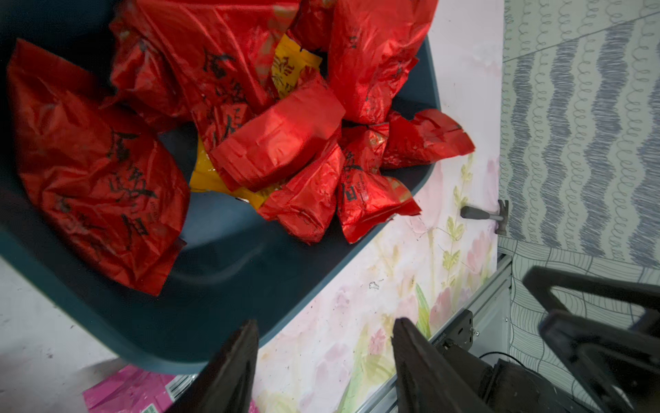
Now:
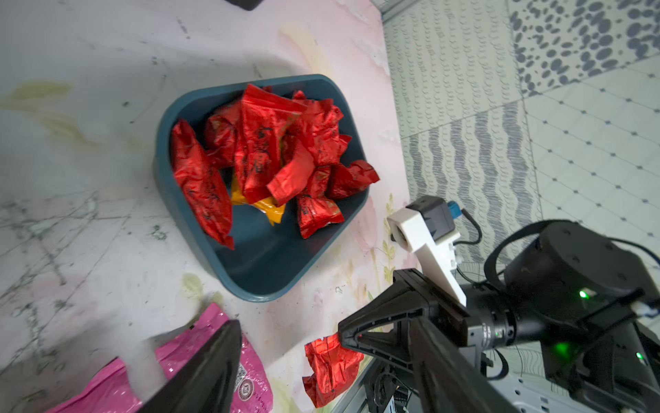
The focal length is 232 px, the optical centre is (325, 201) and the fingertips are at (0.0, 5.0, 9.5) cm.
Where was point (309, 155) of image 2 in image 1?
[332, 103]
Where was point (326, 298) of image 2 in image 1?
[354, 297]
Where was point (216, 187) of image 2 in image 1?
[145, 173]
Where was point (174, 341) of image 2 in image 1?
[113, 380]
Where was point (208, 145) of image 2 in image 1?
[110, 86]
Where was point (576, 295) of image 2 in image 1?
out of view
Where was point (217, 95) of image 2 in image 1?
out of view
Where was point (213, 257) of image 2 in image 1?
[97, 323]
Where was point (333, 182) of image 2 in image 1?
[387, 148]
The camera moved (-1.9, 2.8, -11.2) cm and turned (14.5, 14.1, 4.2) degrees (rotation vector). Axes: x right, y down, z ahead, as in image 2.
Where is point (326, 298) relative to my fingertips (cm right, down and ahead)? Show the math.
In image 1: (354, 297)
Lens distortion: small
Without the rotation = (354, 297) rotated by (-14.5, -14.1, -4.2) degrees = (307, 374)
Parallax in y = 374 - 298 = 76 px
Pixels from centre = 374 - 201 = 173 px
Depth = (focal length * move down - pixels from centre * move ahead) / parallax = (232 * 2.8 - 173 * (-11.2)) / 76 = (649.6 - (-1937.6)) / 76 = 2587.2 / 76 = 34.0 cm
Right of the camera: about 0.1 cm
Down from the camera: about 13.4 cm
Offset = (right, down, depth) - fingertips = (0.1, 13.4, 34.0) - (0.0, 5.0, 9.5) = (0.1, 8.4, 24.5) cm
Between the fingers? no
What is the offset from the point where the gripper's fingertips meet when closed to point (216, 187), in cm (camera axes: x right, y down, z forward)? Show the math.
In image 1: (145, 173)
Lens distortion: small
Without the rotation = (145, 173) rotated by (-14.5, -14.1, -4.2) degrees = (27, 253)
Parallax in x = 27 - 216 = -189 px
Pixels from centre = 27 - 325 = -298 px
Depth = (focal length * move right - pixels from centre * move ahead) / parallax = (232 * (-1.9) - (-298) * (-11.2)) / (-189) = (-440.8 - 3337.6) / (-189) = -3778.4 / (-189) = 20.0 cm
Right of the camera = (x - centre x) * depth / focal length = (216 - 325) * 20.0 / 232 = -9.4 cm
Down from the camera = (y - centre y) * depth / focal length = (187 - 201) * 20.0 / 232 = -1.2 cm
Offset = (right, down, depth) - fingertips = (-9.4, -1.2, 20.0) - (0.0, 5.0, 9.5) = (-9.4, -6.2, 10.5) cm
Between the fingers? no
